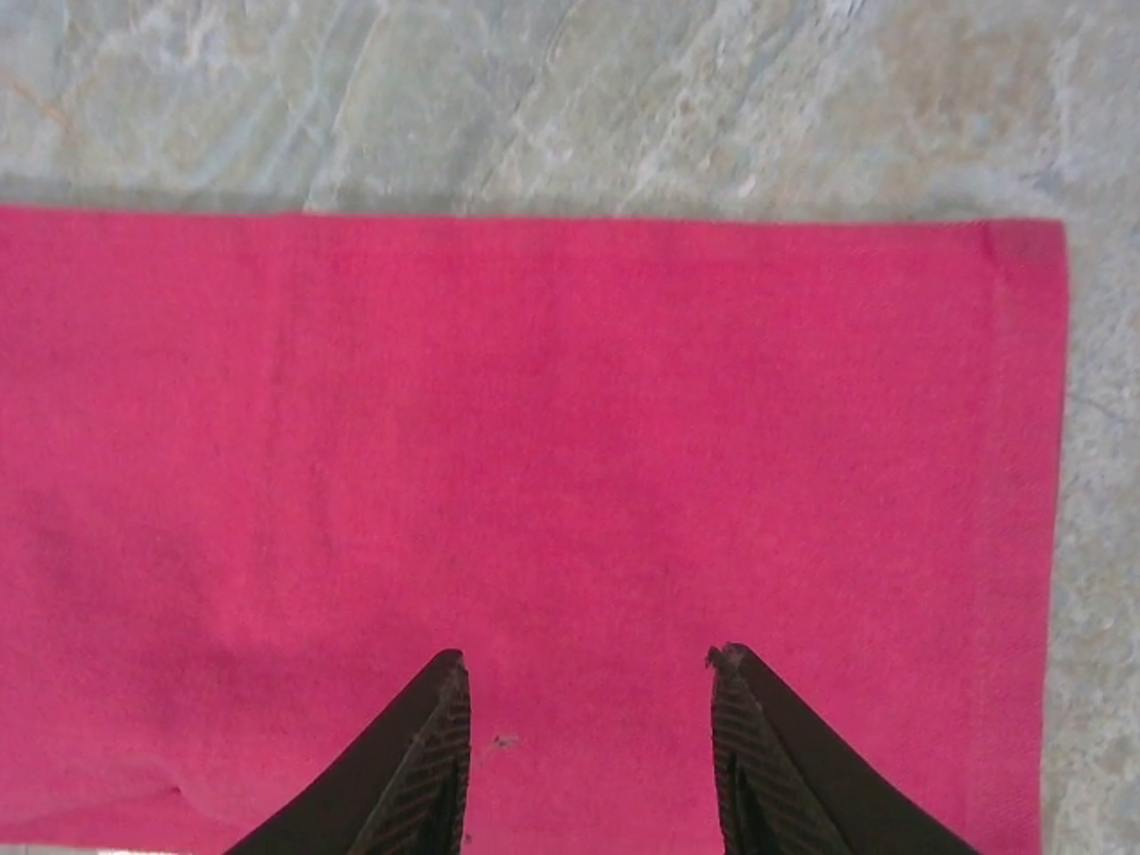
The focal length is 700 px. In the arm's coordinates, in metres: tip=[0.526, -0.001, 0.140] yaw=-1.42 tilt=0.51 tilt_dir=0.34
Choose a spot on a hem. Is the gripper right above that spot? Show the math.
Hem: at (1025, 535)
Going straight down, the gripper lands at: (628, 557)
Error right in the image ≈ 0.120 m
Error up in the image ≈ 0.007 m
Image right, in the arm's axes = (cos(yaw), sin(yaw)) = (cos(-1.42), sin(-1.42)) = (0.150, -0.989)
Image up, in the arm's axes = (-sin(yaw), cos(yaw)) = (0.989, 0.150)
Move = error right · image right + error up · image up = 0.120 · (0.150, -0.989) + 0.007 · (0.989, 0.150) = (0.025, -0.118) m
Target = tip + move = (0.526, -0.001) + (0.025, -0.118) = (0.551, -0.119) m
Length of the move = √(0.025² + (-0.118)²) = 0.121 m
Lined up (within 0.02 m)? 0.121 ≥ 0.02, so no
